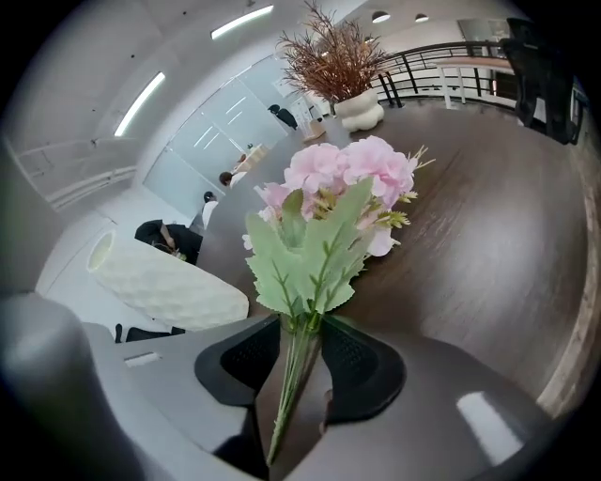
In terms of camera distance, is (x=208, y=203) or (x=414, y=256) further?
(x=208, y=203)

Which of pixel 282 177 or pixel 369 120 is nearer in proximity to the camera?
pixel 369 120

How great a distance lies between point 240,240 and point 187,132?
12.192ft

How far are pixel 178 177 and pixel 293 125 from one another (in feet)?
8.96

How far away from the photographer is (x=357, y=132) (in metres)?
0.27

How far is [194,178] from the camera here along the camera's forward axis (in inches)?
104.21

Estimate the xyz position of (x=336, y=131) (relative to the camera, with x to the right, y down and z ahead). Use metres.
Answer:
(0.105, -0.335, 0.353)

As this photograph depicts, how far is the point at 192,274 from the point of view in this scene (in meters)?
0.13

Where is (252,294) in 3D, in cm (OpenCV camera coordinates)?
(-7.1, 7.4, 19.2)

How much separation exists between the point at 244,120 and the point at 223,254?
3.54 metres

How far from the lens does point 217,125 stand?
2.25 m

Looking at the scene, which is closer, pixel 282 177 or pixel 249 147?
pixel 282 177

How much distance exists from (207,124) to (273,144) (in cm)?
155.8

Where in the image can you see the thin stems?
(299, 376)

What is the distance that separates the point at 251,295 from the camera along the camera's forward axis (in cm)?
19.3

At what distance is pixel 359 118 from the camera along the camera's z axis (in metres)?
0.23

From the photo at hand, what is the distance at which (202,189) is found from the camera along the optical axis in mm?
2840

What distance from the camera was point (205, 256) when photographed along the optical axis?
44.1 centimetres
